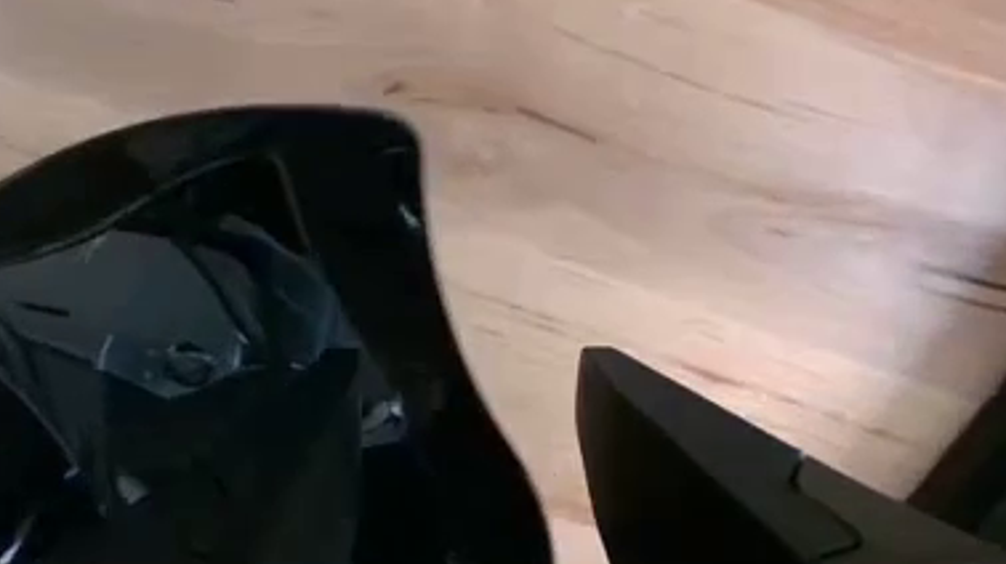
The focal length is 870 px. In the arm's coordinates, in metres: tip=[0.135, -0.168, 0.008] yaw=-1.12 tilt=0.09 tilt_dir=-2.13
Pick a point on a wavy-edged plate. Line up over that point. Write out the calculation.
Wavy-edged plate: at (65, 392)
Where the gripper would land: (464, 294)
Gap right in the picture ~ -0.055 m
Gap up in the picture ~ -0.006 m
Picture right, in the arm's axes = (cos(yaw), sin(yaw)) = (cos(-1.12), sin(-1.12)) = (0.436, -0.900)
Picture up, in the arm's axes = (-sin(yaw), cos(yaw)) = (0.900, 0.436)
Move = gap right * picture right + gap up * picture up = -0.055 * (0.436, -0.900) + (-0.006) * (0.900, 0.436) = (-0.029, 0.047) m
Goal = tip + move = (0.135, -0.168) + (-0.029, 0.047) = (0.106, -0.121) m
Distance to move = sqrt((-0.029)**2 + 0.047**2) = 0.055 m
Already lined up (within 0.02 m)? 0.055 >= 0.02, so no
